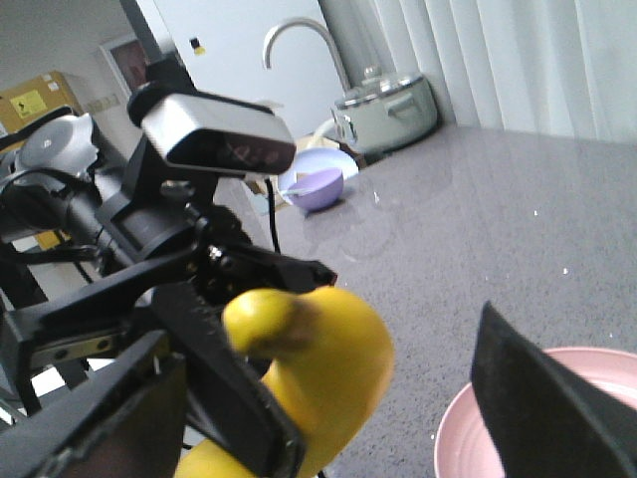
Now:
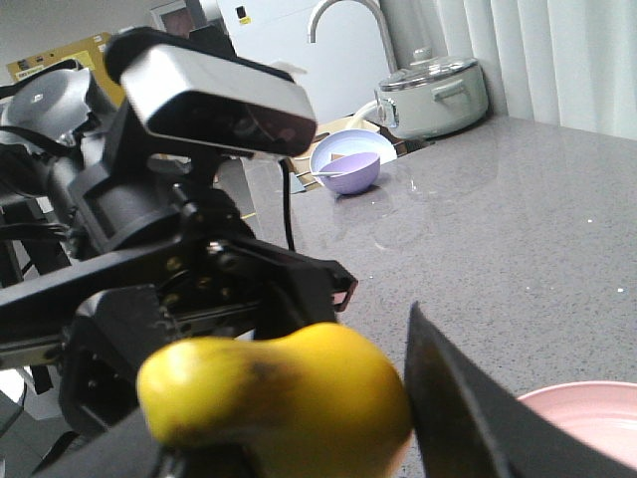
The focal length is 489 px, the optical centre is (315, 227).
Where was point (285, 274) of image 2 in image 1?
[276, 275]
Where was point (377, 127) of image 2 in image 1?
[337, 144]
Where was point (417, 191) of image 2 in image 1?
[380, 201]
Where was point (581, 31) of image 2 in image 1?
[512, 43]
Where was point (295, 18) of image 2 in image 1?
[248, 46]
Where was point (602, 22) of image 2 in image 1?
[530, 34]
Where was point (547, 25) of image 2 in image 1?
[482, 39]
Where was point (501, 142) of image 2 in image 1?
[452, 149]
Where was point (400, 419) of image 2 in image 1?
on the gripper
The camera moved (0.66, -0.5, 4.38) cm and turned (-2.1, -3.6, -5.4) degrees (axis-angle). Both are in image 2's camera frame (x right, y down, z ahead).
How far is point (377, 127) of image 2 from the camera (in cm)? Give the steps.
In image 1: (337, 144)
Lens distortion: small
Corrected for the turn = (337, 144) rotated by (2.1, 3.6, 5.4) degrees = (377, 129)
Parallax in y = 129 - 127 = 2 px, too small to triangulate
Estimated depth ≈ 136.7 cm
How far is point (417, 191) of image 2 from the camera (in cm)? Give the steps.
In image 1: (380, 201)
Lens distortion: small
Corrected for the turn = (380, 201) rotated by (2.1, 3.6, 5.4) degrees = (415, 190)
Parallax in x = 415 - 417 = -2 px, too small to triangulate
Estimated depth ≈ 87.4 cm
